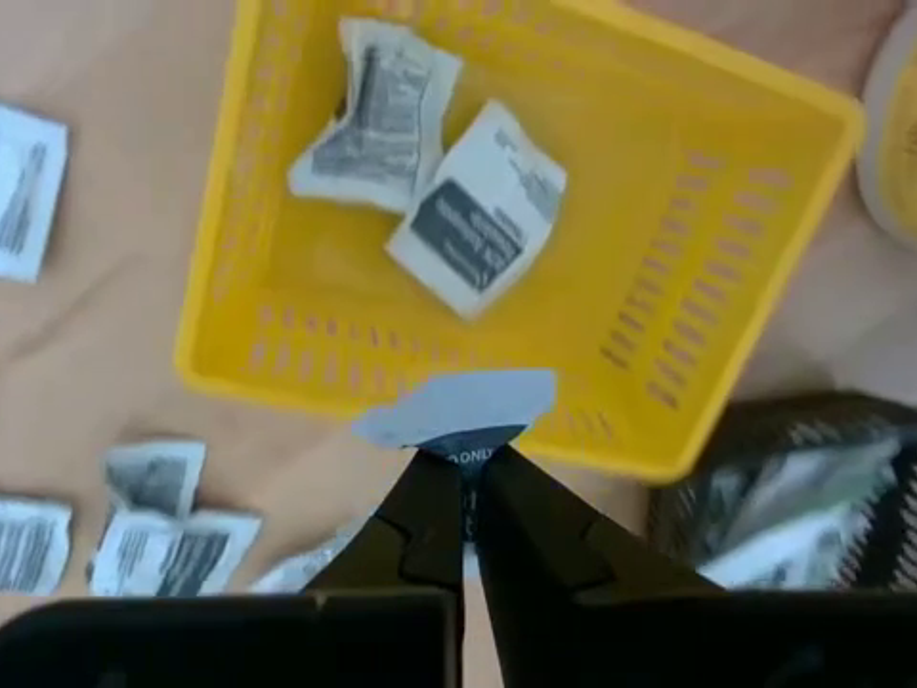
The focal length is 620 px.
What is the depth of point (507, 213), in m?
0.192
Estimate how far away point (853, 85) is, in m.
0.203
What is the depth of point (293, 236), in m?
0.195
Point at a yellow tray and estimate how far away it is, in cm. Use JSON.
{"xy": [700, 142], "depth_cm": 19.4}
